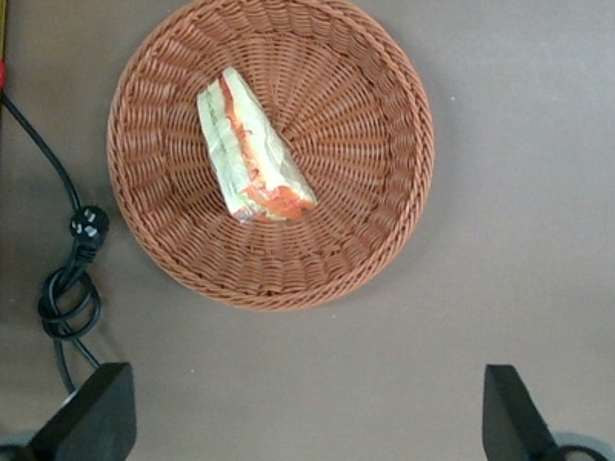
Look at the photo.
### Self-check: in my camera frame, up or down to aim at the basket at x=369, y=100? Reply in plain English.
The answer is up.

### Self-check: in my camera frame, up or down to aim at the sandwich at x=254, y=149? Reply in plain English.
The answer is up.

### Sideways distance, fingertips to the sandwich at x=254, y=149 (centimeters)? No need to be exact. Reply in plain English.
7 cm to the left, more or less.

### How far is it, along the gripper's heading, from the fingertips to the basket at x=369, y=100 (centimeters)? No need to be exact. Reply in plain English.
Estimated 42 cm.

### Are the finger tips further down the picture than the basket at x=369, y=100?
Yes.

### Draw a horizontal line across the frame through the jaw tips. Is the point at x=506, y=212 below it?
No.

